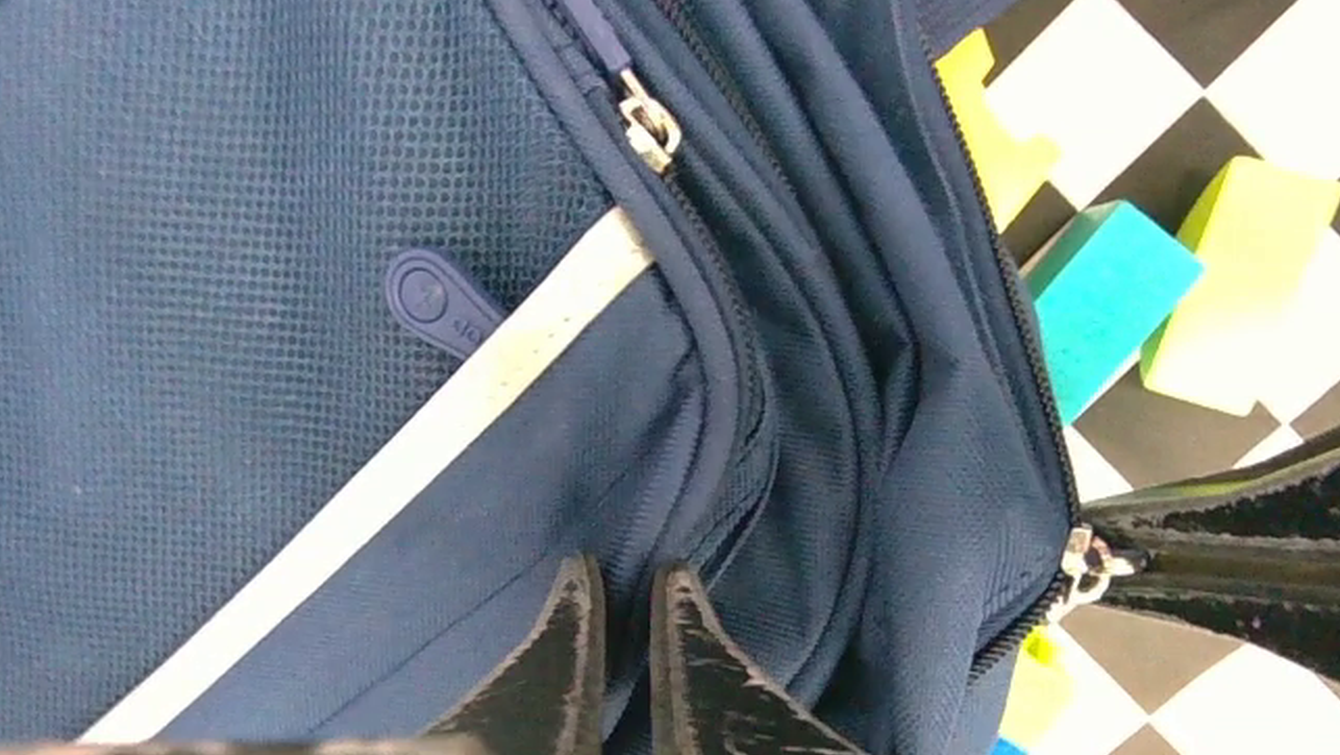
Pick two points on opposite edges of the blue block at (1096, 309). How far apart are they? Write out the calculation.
Actual size: about 3.0 cm
Opposite edges: (1038, 259), (1139, 347)
Size in pixels = sqrt((1139 - 1038)^2 + (347 - 259)^2) = 134 px
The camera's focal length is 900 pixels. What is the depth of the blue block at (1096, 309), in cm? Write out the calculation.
Distance from the camera = focal length * actual size / size in pixels = 900 * 3.0 / 134 = 20.1 cm
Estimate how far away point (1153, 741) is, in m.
0.239
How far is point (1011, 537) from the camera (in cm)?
13.4
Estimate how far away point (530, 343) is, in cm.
13.3
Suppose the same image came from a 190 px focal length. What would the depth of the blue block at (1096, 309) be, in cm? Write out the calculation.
Distance from the camera = focal length * actual size / size in pixels = 190 * 3.0 / 134 = 4.3 cm
